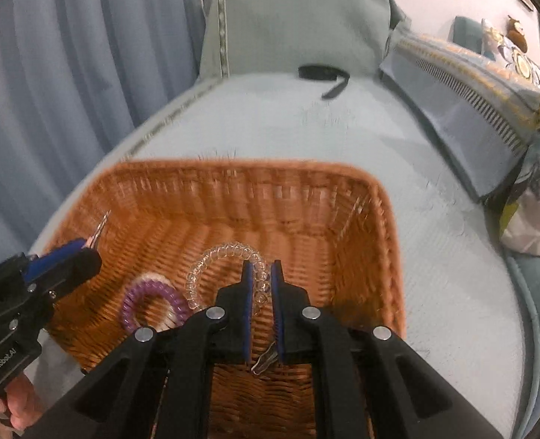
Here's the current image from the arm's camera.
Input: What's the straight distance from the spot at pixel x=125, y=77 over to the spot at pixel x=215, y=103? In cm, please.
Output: 32.3cm.
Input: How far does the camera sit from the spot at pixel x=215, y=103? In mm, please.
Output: 530mm.
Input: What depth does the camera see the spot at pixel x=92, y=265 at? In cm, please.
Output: 10.5cm.
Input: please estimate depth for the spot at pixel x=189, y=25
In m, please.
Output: 0.706m.
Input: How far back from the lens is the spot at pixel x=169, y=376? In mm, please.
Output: 48mm.
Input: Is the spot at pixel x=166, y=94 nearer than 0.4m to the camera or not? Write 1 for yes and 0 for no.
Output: 0
